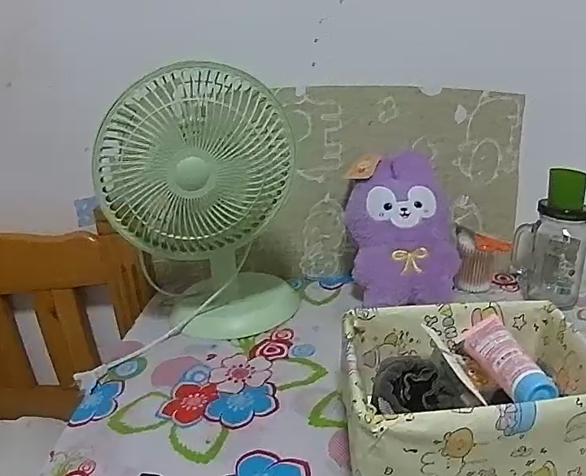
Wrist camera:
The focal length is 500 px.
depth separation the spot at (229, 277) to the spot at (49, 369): 7.7 inches
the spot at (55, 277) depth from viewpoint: 29.9 inches
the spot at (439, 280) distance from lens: 24.3 inches
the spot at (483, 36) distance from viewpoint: 25.4 inches
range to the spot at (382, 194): 25.6 inches
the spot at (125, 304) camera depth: 29.9 inches
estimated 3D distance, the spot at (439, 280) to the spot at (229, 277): 10.6 inches
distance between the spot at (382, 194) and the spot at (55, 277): 20.8 inches
